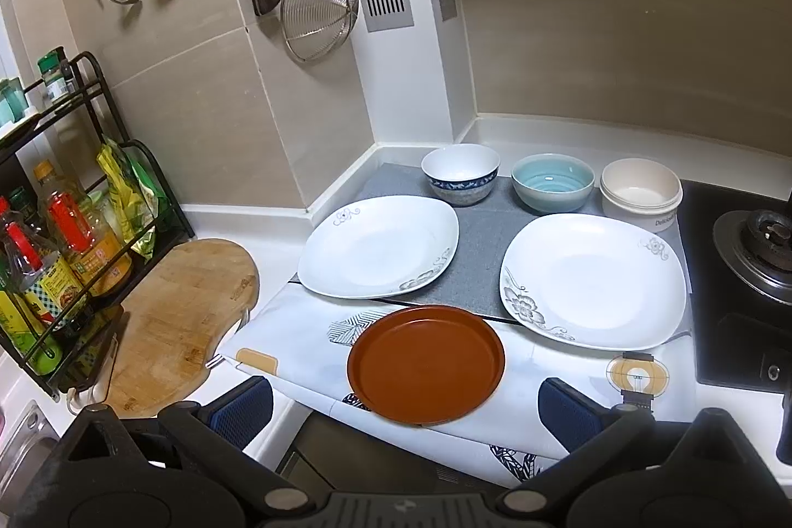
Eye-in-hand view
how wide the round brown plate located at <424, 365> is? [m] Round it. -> Around 0.15m, I'd say.
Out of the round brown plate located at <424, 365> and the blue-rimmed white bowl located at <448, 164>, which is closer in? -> The round brown plate.
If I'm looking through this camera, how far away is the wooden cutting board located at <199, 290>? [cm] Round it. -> About 55cm.
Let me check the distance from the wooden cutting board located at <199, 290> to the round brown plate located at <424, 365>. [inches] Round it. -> About 15in apart.
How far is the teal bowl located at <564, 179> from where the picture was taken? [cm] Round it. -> 58cm from the camera.
